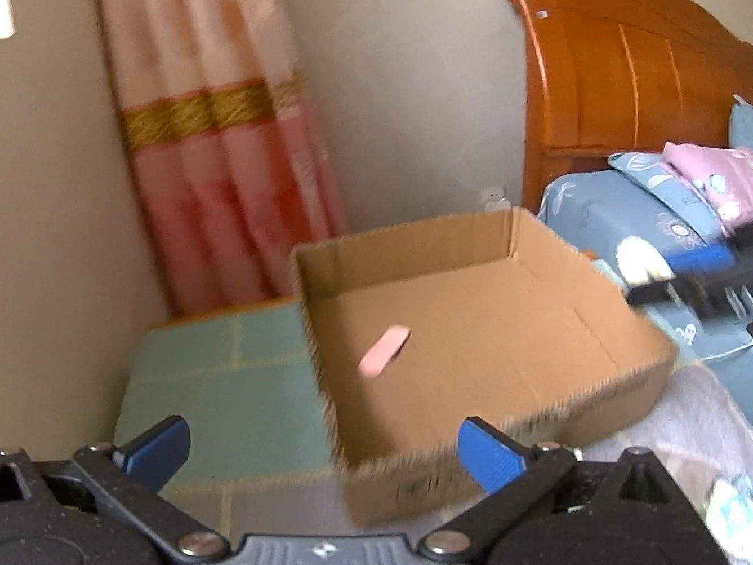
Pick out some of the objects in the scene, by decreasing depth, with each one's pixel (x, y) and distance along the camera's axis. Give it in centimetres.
1. cardboard box: [513, 328]; 35.0 cm
2. pink eraser: [375, 359]; 33.7 cm

